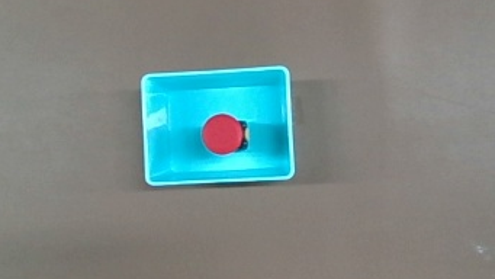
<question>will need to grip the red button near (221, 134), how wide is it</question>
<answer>I'd put it at 39 mm.</answer>
